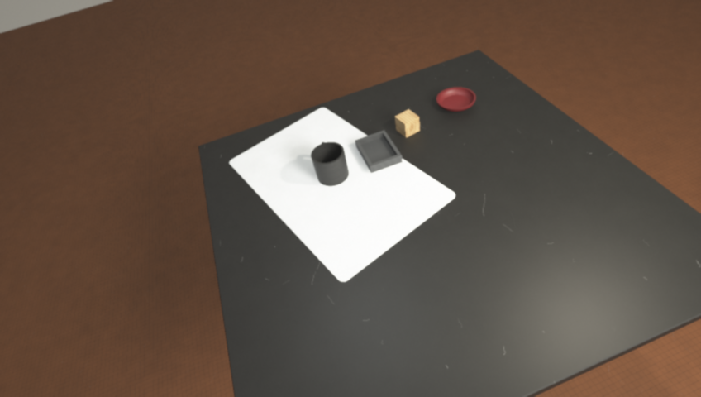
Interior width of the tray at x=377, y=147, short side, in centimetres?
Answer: 7 cm
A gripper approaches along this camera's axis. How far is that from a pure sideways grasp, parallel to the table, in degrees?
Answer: 46 deg
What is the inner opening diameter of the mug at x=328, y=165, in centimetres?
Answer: 7 cm
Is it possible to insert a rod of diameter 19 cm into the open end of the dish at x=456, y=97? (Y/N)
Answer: N
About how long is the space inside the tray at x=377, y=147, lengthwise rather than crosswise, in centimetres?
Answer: 10 cm
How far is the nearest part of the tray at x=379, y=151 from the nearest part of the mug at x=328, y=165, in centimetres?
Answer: 5 cm
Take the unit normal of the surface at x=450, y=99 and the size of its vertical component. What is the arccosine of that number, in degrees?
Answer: 2 deg
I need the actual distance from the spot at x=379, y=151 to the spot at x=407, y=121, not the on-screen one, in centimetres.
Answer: 11 cm
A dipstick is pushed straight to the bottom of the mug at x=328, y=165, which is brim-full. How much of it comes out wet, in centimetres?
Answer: 7 cm
